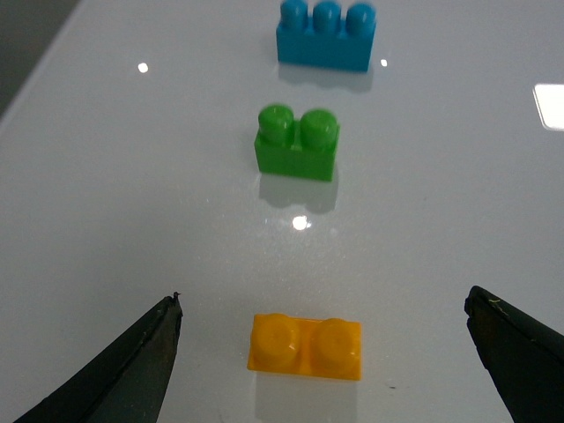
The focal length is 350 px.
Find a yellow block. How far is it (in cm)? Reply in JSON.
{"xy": [306, 348], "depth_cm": 19.0}
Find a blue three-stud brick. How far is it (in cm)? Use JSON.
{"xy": [326, 36], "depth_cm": 33.8}
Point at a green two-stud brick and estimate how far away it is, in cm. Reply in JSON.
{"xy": [297, 144], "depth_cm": 27.1}
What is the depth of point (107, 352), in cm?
7.6
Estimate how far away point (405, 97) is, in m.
0.35
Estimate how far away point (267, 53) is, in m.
0.39
